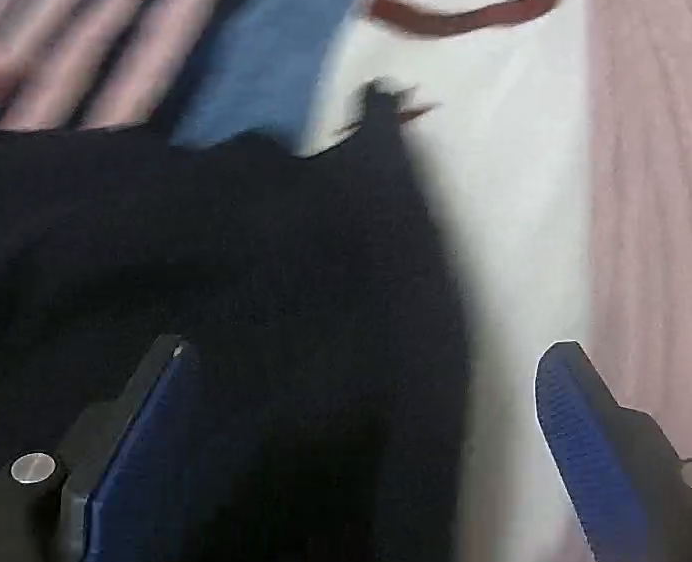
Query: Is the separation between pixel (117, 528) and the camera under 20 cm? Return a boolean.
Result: true
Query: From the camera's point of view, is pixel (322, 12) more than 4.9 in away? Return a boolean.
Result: true
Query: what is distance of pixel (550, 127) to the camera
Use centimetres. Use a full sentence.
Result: Along the camera's viewing axis, pixel (550, 127) is 24.2 cm out.
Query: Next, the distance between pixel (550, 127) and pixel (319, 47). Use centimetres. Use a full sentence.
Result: The 3D distance between pixel (550, 127) and pixel (319, 47) comes to 12.7 cm.
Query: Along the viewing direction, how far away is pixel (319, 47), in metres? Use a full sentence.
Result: The camera sees pixel (319, 47) at a depth of 0.297 m.
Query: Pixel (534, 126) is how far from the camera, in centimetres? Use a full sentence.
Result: Measured from the camera, pixel (534, 126) is 24.4 cm away.
